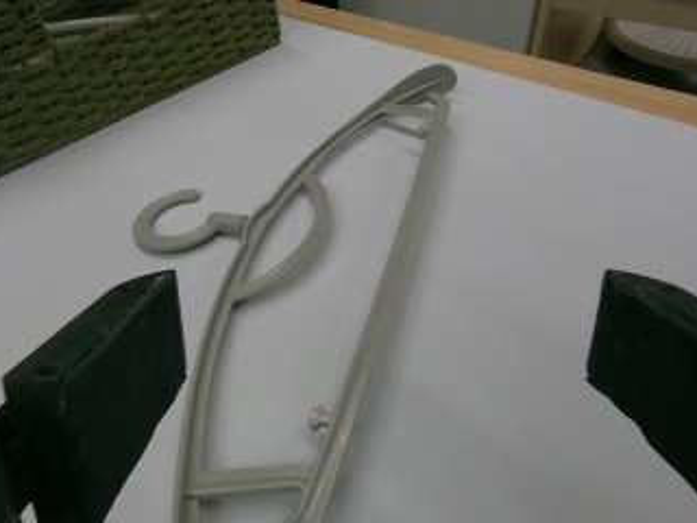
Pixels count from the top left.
How far off is pixel (661, 53) from whoever took this picture in mm? Format: JSON
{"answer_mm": 1495}

How far away does the basket at (46, 90) sit from the point where this was shot in mm? Format: JSON
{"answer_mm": 369}

Is pixel (367, 306) further back in the scene than pixel (388, 134)? Format: JSON
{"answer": false}

Report the depth difference of pixel (260, 73) with respect to pixel (641, 460). In mm, please. Format: JSON
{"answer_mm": 281}

